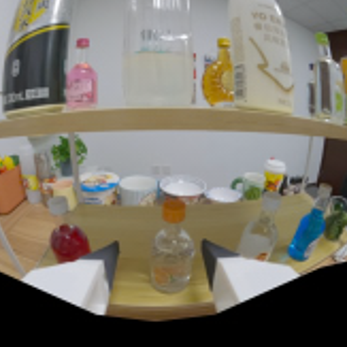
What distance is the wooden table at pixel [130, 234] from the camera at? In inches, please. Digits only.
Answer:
9.7
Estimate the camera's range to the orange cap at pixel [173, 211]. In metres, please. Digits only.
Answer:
0.132
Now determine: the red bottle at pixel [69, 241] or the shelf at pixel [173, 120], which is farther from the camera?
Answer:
red bottle
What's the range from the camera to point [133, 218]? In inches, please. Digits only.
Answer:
11.2
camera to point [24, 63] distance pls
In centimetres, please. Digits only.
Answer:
7.2
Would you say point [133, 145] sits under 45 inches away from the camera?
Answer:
No
